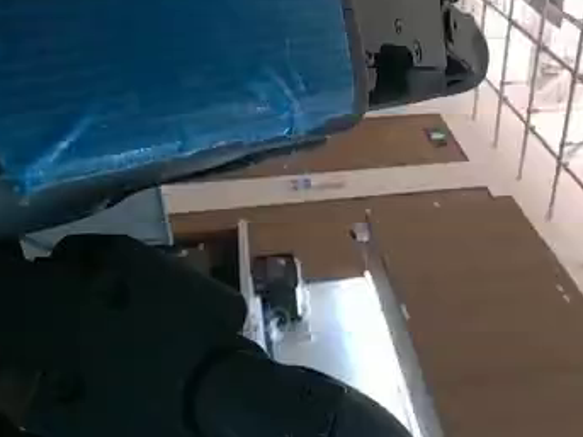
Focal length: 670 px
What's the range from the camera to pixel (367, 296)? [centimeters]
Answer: 360.4 centimeters
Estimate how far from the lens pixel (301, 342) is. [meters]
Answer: 3.340 meters
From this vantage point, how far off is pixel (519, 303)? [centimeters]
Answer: 330.4 centimeters
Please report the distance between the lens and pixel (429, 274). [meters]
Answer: 3.519 meters
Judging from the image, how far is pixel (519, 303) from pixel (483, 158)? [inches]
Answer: 66.6 inches
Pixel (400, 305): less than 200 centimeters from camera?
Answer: Nope
